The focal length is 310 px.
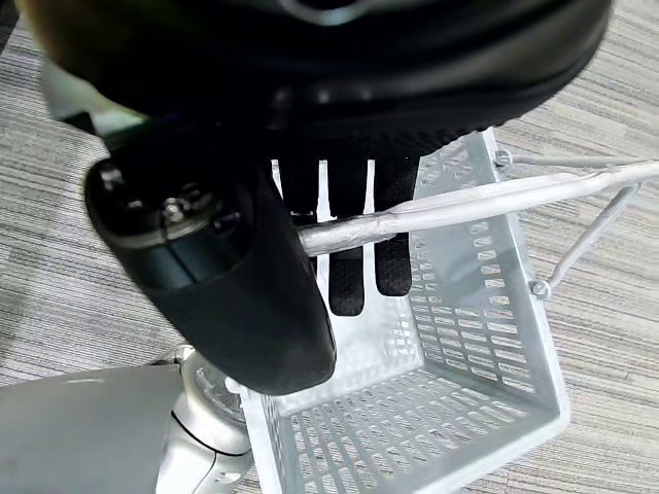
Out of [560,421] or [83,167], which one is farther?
[83,167]

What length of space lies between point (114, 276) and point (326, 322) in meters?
0.626

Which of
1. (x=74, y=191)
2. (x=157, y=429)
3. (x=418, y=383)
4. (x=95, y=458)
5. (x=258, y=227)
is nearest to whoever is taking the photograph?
(x=258, y=227)

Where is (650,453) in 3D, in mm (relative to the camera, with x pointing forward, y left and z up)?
(635, -679, -418)

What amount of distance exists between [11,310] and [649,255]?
1.322 m

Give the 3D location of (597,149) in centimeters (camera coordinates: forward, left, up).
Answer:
(71.5, -62.0, 24.6)

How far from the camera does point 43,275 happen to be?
0.561 meters

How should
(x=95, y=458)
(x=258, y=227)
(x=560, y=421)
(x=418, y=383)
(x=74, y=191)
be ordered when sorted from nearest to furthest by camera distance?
(x=258, y=227)
(x=95, y=458)
(x=560, y=421)
(x=418, y=383)
(x=74, y=191)

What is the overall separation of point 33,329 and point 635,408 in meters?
1.195

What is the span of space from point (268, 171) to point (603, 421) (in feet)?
2.938

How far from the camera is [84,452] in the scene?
0.134m

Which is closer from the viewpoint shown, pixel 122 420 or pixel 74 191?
pixel 122 420

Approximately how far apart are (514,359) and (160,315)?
56.0 centimetres

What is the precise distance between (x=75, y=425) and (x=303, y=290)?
147 mm

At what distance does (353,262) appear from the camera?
0.141m

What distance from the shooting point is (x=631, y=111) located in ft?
2.453

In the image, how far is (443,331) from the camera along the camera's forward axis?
1.267 feet

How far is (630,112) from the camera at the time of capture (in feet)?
2.452

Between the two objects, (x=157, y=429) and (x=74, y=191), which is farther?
(x=74, y=191)

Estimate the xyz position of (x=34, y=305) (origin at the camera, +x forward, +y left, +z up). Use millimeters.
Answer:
(550, 526, -88)

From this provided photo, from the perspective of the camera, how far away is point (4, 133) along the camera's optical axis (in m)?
0.598

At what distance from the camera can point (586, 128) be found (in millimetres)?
726

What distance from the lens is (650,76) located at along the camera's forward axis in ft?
2.542
